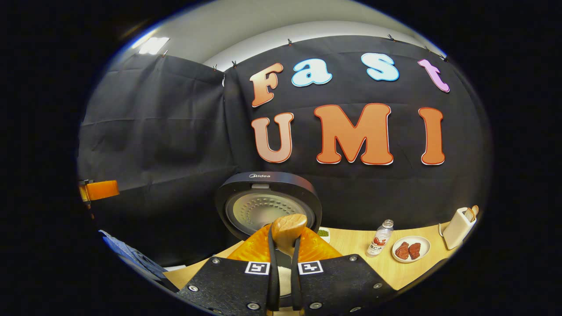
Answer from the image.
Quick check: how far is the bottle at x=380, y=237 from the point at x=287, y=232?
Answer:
About 43.4cm.
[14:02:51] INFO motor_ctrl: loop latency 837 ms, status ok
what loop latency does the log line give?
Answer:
837 ms
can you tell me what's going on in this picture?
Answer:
a fisheye view from a gripper shows a tabletop with a round dark appliance, a small bottle and a plate of food, in front of a black curtain with big colourful letters on it.
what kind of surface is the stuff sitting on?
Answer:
it's sitting on a light wood-coloured tabletop.
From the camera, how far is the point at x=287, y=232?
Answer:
About 10.1cm.
